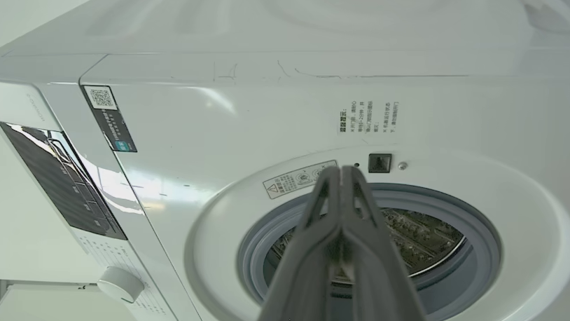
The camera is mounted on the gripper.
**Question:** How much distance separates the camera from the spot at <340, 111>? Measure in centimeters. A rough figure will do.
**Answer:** 27 centimeters.

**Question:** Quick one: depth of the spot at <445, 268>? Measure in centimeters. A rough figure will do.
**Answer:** 53 centimeters.

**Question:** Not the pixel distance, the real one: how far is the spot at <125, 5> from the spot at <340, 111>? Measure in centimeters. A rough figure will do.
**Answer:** 32 centimeters.

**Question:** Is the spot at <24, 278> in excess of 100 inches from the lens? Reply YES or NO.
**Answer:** NO.

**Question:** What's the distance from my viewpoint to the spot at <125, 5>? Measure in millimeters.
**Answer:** 439 millimeters.

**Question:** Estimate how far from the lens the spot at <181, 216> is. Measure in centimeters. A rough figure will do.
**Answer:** 38 centimeters.

